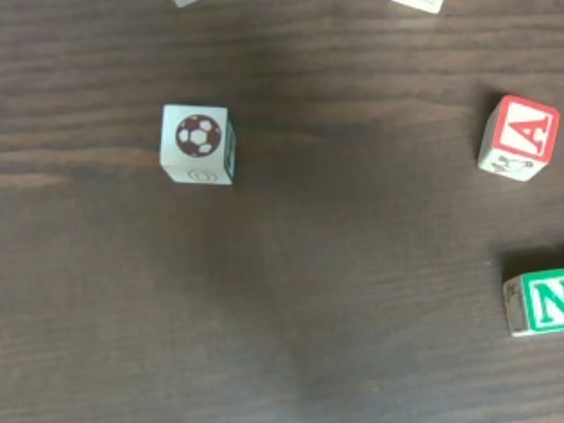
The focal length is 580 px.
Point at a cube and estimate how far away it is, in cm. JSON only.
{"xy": [196, 153], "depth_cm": 27.3}
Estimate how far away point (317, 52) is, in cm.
31.6
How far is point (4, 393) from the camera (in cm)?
28.3
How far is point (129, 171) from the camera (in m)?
0.300
